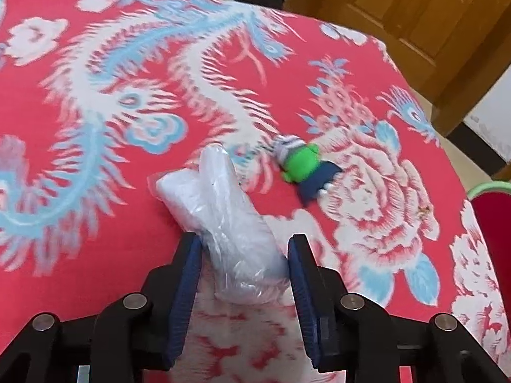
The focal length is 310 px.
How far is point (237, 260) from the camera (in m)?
0.13
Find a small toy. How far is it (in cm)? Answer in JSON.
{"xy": [300, 163], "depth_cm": 18.9}
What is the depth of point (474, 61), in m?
1.11
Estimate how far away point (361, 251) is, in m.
0.18
